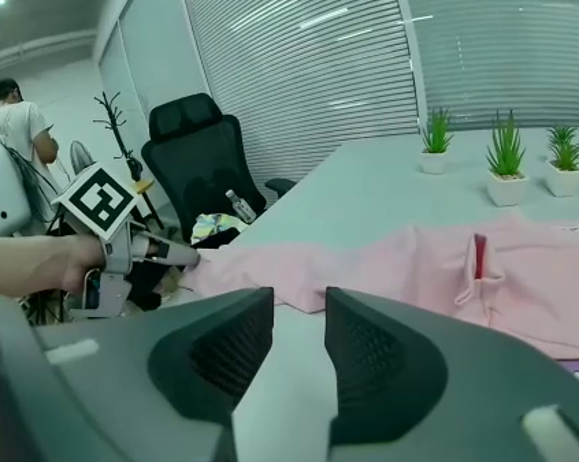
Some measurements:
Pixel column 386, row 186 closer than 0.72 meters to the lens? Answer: yes
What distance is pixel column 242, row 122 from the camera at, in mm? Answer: Maybe 1059 millimeters.
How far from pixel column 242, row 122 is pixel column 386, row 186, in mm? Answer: I'd say 980 millimeters.
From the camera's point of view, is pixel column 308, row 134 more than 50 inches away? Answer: no
